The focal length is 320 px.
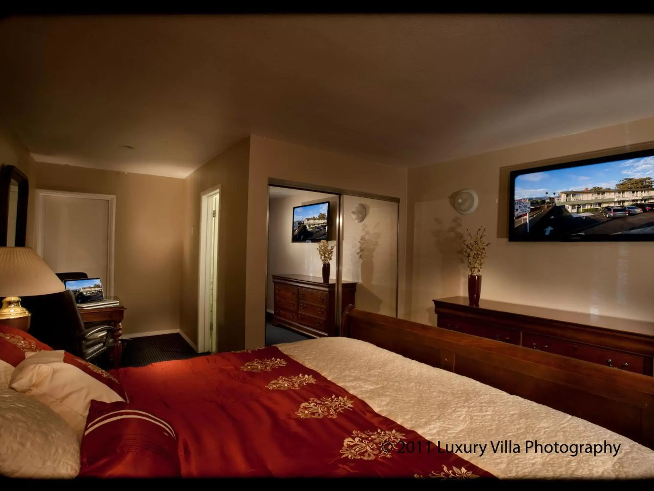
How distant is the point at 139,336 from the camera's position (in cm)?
468

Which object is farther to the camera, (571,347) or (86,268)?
(86,268)

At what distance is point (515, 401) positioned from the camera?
136 cm

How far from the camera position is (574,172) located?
2.69 metres

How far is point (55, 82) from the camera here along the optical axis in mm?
2080

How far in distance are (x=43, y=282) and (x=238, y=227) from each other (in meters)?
1.53

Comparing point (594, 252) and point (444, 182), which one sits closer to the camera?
point (594, 252)

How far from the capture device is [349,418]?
1.27 meters

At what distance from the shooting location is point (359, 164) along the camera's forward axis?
150 inches

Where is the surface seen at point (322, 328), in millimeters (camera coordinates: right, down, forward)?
(-52, 960, 3681)

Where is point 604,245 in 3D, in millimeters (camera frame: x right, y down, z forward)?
(2264, -1, 2560)

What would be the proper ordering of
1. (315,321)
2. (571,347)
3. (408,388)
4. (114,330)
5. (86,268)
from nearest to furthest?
(408,388) < (571,347) < (114,330) < (315,321) < (86,268)

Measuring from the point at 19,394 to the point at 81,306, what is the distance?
9.36 ft

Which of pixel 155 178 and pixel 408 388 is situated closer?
pixel 408 388

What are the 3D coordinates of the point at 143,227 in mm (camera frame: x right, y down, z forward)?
(-2701, -270, 4767)

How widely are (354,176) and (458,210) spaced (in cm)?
124

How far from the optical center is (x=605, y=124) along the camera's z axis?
2525 millimetres

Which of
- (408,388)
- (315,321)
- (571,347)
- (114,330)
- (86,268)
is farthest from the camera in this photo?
(86,268)

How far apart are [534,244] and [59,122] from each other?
440 cm

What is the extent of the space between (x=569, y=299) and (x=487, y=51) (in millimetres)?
2248

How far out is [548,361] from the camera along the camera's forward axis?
1.49m

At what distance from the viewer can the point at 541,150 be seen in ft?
9.71

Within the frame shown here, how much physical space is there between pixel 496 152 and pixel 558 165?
24.8 inches
